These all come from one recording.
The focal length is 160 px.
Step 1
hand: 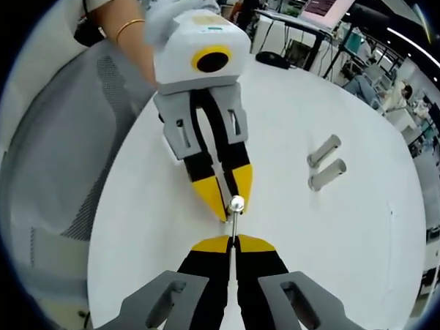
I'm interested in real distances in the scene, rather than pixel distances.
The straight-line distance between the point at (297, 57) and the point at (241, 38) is 2502 mm.
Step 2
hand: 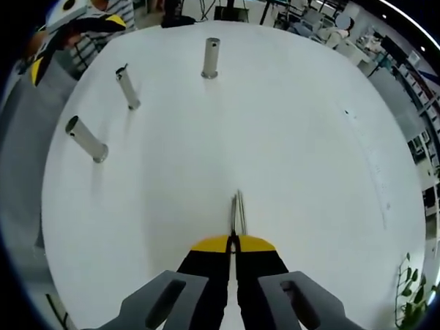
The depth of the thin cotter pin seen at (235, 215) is 141 mm.
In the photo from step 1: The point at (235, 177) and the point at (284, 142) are 141 mm apart.
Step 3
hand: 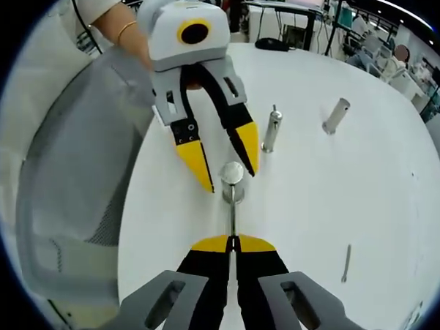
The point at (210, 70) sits 135 mm from the camera.
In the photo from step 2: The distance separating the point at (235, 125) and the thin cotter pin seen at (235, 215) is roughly 104 mm.
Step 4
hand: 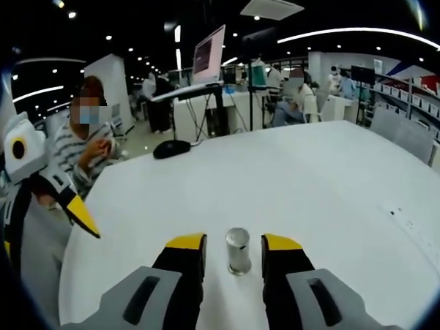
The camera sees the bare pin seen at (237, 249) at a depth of 109 mm.
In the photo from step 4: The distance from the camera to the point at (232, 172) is 312 mm.
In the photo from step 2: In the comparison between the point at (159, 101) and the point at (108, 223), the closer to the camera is the point at (108, 223).
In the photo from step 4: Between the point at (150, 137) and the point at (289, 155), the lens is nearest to the point at (289, 155).
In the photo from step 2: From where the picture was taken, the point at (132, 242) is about 119 mm away.
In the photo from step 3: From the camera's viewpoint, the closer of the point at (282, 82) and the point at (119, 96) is the point at (119, 96).
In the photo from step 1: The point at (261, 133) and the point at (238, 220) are 141 mm apart.
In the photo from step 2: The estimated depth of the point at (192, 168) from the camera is 156 mm.
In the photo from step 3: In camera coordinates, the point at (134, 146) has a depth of 277 mm.
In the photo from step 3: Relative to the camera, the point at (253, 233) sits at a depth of 155 mm.
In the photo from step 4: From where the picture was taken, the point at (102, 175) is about 365 mm away.
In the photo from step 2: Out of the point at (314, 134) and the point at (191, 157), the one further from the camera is the point at (314, 134).
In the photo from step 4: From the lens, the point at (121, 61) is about 3265 mm away.
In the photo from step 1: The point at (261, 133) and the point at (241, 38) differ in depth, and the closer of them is the point at (241, 38).
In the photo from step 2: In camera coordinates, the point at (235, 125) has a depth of 182 mm.
